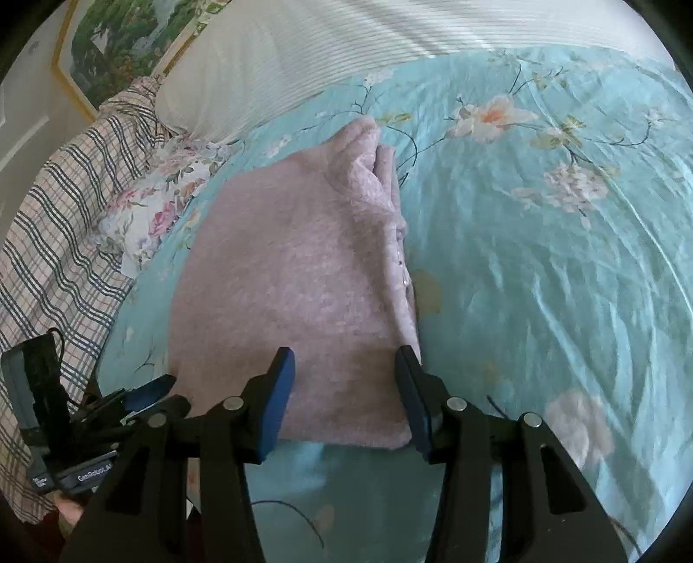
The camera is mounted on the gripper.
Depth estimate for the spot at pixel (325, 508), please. 10.2 centimetres from the camera.
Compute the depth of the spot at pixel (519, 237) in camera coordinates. 12.2 centimetres, roughly.
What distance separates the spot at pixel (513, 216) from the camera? The spot at pixel (513, 216) sits about 13.2 centimetres away.
